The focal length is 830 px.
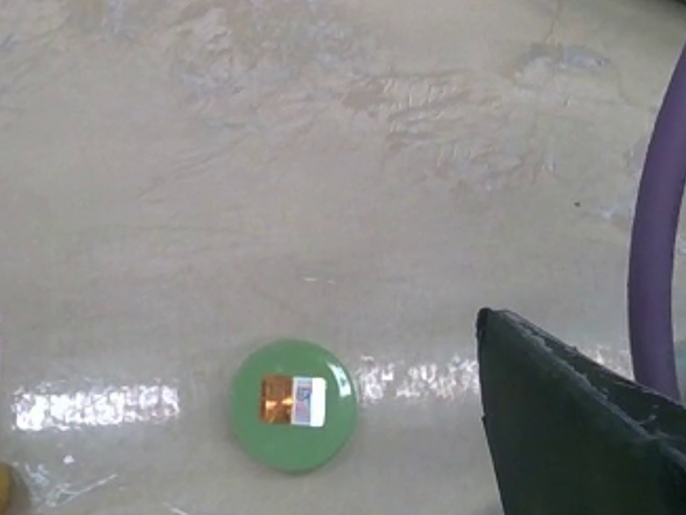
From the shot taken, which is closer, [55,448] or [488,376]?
[488,376]

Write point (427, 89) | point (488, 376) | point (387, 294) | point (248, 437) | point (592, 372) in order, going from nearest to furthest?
1. point (592, 372)
2. point (488, 376)
3. point (248, 437)
4. point (387, 294)
5. point (427, 89)

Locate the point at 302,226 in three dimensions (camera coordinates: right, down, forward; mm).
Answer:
(-18, -14, 357)

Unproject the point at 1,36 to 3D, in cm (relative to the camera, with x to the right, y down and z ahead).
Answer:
(-16.4, -10.5, 37.5)

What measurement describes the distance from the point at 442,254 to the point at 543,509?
243 millimetres

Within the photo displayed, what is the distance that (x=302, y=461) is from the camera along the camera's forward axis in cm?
31.3

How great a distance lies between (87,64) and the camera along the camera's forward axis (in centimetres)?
37.4

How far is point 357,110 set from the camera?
37.5 cm

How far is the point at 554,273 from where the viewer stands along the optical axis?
14.11 inches

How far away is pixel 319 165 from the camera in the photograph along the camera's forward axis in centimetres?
36.6

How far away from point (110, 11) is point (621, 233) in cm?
25.6

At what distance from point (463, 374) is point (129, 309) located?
0.140 m

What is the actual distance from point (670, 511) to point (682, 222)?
312mm

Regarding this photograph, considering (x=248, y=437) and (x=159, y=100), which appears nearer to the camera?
(x=248, y=437)

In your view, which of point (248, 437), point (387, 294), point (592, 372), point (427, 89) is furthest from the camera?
point (427, 89)

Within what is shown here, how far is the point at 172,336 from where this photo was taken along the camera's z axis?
340mm

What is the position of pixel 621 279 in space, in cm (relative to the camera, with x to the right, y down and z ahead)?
(11.8, 0.9, 36.2)

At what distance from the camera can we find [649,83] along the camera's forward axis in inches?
15.28

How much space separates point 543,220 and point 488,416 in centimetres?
23.3

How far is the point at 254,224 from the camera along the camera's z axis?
0.356 metres

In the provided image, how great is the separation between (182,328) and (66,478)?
73 mm

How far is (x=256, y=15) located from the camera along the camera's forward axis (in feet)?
1.267

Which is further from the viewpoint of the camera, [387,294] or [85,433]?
[387,294]
